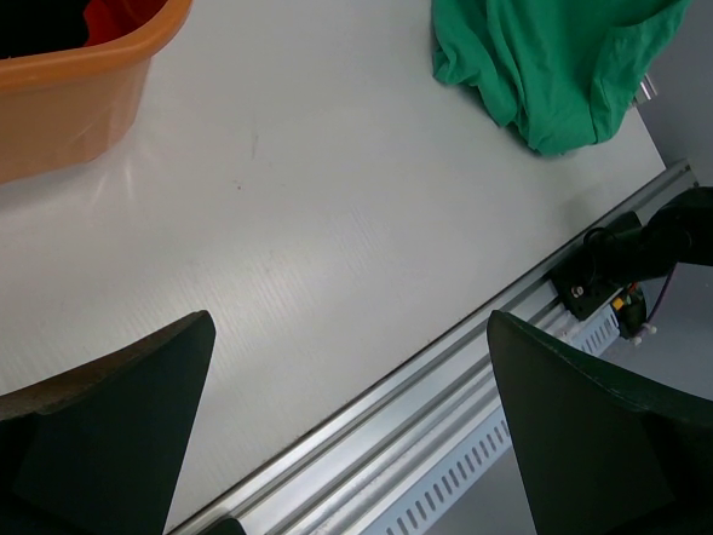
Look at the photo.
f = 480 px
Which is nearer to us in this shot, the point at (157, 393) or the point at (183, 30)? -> The point at (157, 393), I think.
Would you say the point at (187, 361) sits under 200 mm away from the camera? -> yes
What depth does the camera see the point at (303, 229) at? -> 411 mm, roughly.
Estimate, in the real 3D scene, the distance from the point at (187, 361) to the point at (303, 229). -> Around 290 mm, point to point.
